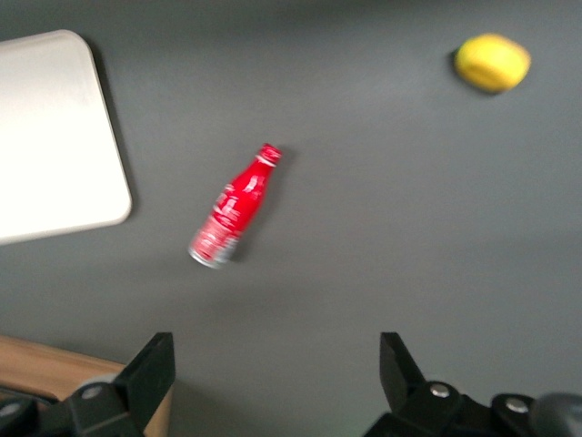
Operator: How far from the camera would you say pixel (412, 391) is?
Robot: I'd say 103 millimeters.
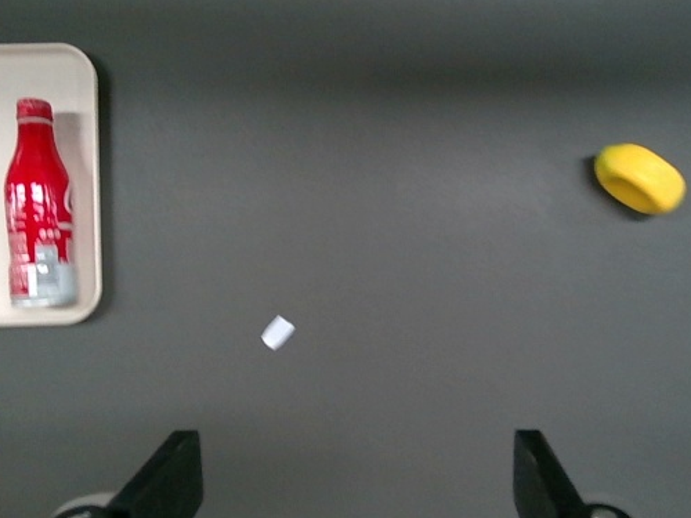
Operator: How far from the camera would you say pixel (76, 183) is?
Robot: I'd say 535 millimeters.
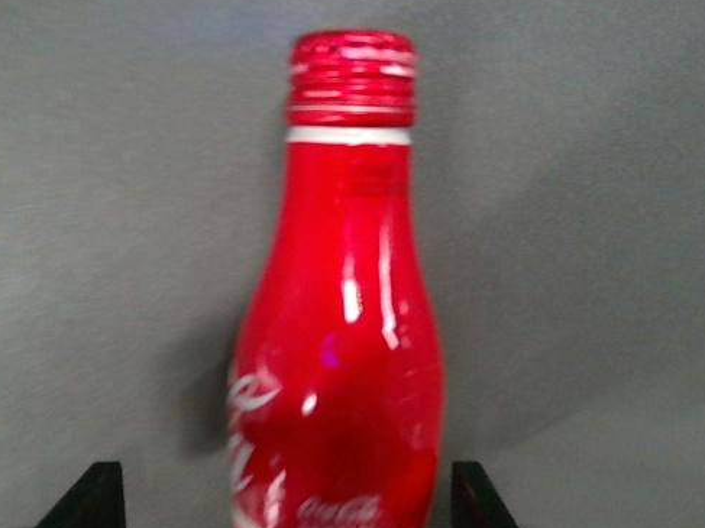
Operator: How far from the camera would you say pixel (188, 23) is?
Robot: I'd say 136 millimeters.
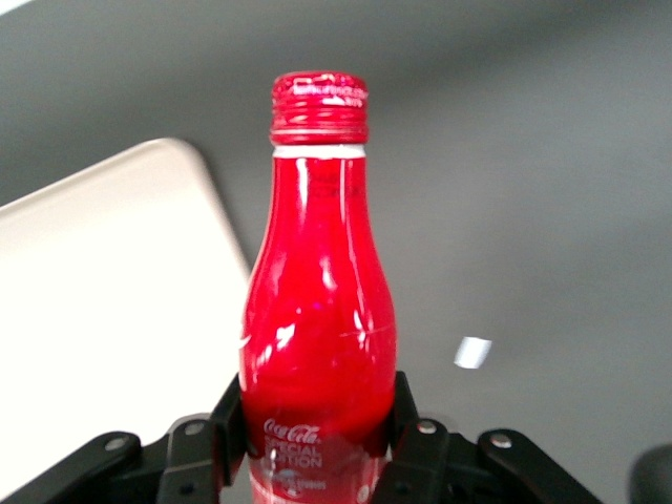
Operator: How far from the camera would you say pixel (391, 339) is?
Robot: I'd say 131 millimeters.
